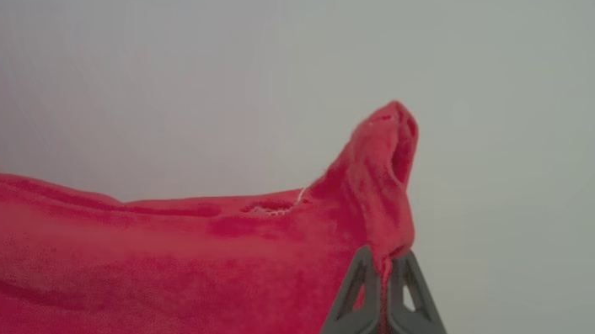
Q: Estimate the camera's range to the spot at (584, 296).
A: 193 mm
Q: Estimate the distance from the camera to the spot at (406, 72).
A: 278 mm
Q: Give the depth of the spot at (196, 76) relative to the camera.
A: 231 mm
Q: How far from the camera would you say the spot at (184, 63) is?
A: 233 mm
